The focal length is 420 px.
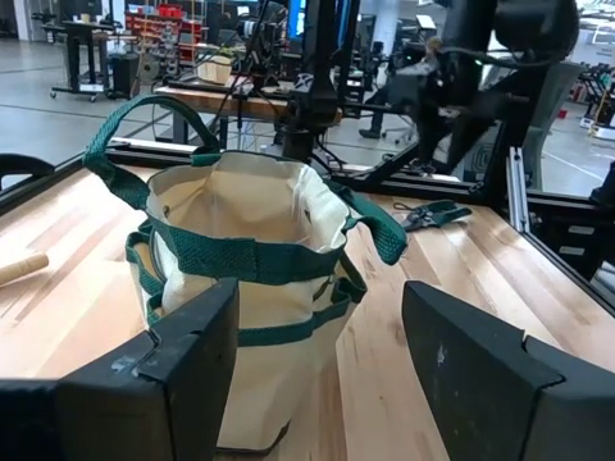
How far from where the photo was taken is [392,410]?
31.8 cm

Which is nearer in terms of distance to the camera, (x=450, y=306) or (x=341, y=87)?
(x=450, y=306)

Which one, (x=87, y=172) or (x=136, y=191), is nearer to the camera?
(x=136, y=191)

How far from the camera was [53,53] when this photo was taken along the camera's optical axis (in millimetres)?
4771

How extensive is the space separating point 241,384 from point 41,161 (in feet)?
1.873

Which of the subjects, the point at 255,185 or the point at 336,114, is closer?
the point at 255,185

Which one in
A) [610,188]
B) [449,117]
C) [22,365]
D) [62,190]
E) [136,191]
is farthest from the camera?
[610,188]

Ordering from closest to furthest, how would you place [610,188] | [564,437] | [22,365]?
[564,437]
[22,365]
[610,188]

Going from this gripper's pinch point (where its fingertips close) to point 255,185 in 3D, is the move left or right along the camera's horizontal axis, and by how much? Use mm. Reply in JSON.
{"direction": "left", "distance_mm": 52}

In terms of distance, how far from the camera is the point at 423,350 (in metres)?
0.095

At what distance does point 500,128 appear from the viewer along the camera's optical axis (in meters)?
0.749

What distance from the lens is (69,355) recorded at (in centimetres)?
31.9

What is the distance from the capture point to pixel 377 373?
0.352 m

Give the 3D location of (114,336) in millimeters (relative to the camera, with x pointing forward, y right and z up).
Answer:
(346, -166, -91)

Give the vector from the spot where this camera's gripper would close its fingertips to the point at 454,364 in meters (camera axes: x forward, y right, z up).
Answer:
(-0.028, 0.024, -0.006)

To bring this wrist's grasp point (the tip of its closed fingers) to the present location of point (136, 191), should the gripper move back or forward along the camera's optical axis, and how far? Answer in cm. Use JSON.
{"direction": "forward", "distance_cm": 11.3}

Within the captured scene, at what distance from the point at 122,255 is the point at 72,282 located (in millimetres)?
68

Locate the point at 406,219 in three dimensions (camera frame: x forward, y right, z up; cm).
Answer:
(67.6, 15.8, 1.7)

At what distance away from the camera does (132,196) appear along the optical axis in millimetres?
222

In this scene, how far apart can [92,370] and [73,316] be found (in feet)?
1.162

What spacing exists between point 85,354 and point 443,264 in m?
0.427

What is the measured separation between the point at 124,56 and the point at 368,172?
434.8 centimetres

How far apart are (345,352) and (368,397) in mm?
51

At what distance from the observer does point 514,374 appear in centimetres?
6.4

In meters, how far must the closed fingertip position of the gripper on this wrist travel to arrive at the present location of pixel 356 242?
0.474

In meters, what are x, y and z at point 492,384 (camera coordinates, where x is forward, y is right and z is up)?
(0.070, 0.031, -0.026)

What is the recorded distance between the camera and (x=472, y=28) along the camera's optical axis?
0.494 metres
